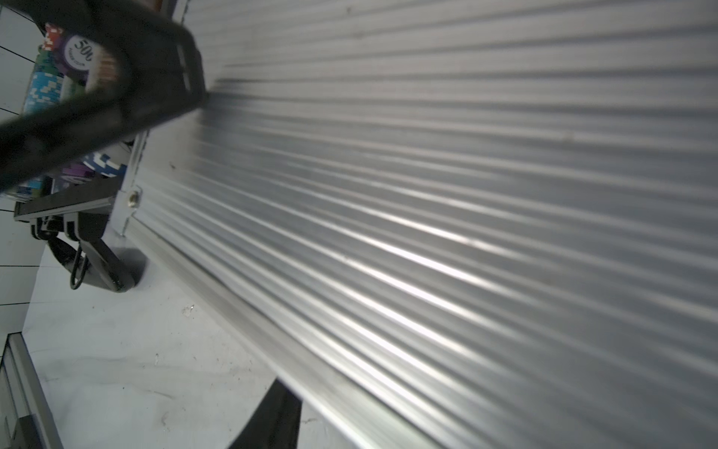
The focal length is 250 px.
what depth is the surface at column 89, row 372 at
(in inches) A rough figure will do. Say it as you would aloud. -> nine inches
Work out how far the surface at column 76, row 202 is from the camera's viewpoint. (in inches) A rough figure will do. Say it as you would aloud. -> seven inches
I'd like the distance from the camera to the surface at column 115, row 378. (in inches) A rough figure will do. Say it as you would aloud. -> eight inches
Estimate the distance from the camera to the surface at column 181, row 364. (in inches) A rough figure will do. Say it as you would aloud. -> seven inches
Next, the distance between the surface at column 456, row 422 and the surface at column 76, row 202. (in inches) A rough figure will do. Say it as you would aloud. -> ten inches
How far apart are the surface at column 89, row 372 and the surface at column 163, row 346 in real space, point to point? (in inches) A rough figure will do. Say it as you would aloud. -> five inches
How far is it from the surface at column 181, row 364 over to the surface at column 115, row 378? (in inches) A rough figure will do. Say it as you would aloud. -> four inches
